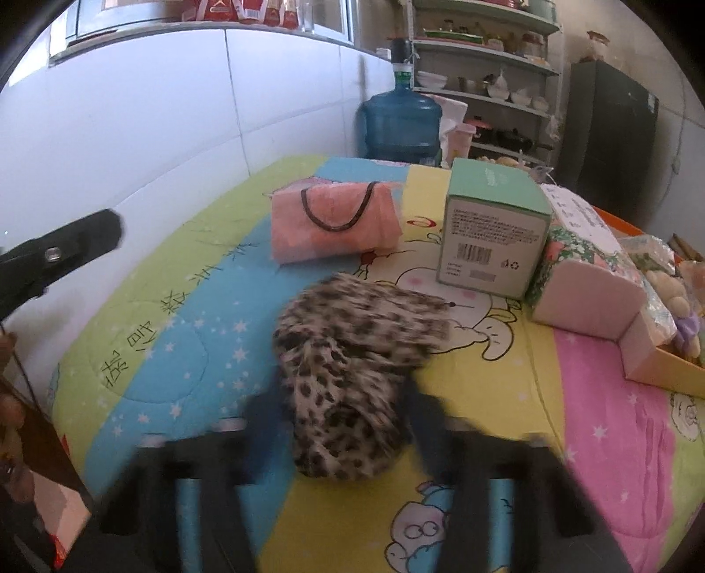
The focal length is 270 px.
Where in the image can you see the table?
[595,440]

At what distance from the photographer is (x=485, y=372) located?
0.128m

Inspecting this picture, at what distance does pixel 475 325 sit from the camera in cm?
14.9

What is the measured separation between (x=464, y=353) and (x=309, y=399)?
0.086 metres

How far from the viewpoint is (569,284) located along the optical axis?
116 mm

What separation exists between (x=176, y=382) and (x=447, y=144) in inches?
51.44

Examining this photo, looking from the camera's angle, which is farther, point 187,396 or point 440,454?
point 187,396

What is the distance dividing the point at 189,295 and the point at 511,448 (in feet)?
0.711

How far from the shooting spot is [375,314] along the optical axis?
138 millimetres

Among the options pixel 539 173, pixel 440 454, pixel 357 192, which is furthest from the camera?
pixel 539 173

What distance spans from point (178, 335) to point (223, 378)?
0.055 metres

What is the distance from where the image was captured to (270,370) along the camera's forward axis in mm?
139

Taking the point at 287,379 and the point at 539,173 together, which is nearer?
the point at 287,379

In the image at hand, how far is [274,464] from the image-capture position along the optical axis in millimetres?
103

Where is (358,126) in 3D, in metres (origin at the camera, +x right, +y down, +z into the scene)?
(0.040, -0.580, 0.766)

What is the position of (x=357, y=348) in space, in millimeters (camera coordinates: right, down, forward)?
(5, 22, 126)

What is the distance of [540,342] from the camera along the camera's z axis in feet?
0.443

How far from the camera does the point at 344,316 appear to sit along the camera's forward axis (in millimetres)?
137
